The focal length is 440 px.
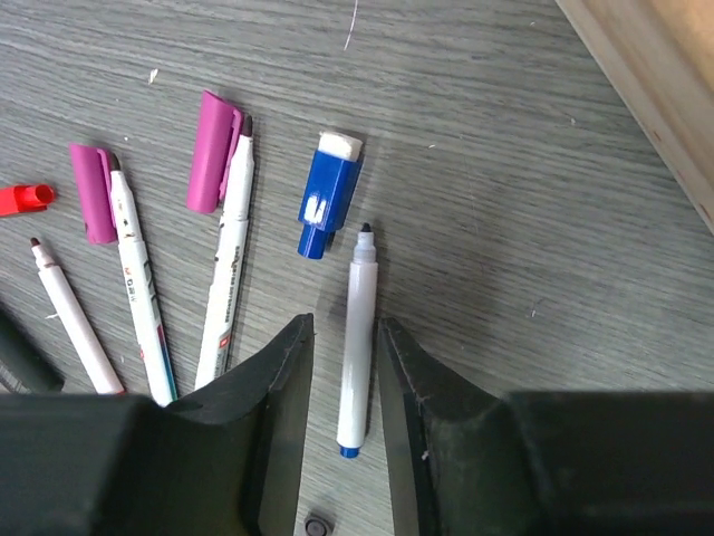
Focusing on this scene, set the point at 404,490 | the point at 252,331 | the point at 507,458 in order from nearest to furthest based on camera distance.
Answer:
the point at 507,458, the point at 404,490, the point at 252,331

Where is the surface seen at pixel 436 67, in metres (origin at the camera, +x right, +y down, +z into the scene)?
(0.026, -0.061, 0.130)

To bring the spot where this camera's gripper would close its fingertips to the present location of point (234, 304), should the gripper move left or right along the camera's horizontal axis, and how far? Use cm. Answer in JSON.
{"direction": "left", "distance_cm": 4.3}

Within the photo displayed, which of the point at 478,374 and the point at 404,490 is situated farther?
the point at 478,374

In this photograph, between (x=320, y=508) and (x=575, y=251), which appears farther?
(x=320, y=508)

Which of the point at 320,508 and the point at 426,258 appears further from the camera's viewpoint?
the point at 320,508

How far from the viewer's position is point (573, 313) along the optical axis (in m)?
0.130

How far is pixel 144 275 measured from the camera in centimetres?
18.0

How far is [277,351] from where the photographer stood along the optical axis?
10.8cm

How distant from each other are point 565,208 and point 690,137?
3.8 cm

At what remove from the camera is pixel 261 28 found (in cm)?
14.8

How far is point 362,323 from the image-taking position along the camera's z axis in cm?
14.7

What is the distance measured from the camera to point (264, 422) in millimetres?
69

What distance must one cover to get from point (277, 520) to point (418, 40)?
0.131m

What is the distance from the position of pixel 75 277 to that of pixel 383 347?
161 mm

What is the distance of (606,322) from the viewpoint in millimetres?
127

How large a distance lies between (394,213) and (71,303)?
0.158m

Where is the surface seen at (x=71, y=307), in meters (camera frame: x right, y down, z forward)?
(-0.129, 0.016, 0.200)

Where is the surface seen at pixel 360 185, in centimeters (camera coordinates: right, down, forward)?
(0.3, -2.9, 14.6)

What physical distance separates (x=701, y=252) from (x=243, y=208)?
0.139 m

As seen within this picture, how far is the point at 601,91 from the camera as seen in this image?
0.117 metres

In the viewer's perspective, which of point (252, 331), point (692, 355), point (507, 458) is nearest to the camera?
point (507, 458)

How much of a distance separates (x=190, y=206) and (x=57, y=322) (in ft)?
0.369

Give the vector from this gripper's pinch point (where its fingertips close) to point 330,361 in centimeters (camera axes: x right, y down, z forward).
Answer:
(-0.5, 1.5, 1.3)

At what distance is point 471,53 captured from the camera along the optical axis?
0.126 metres

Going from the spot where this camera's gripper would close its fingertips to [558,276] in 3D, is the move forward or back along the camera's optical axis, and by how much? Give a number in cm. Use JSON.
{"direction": "back", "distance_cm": 2.0}

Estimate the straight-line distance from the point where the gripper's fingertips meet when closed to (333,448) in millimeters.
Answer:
54
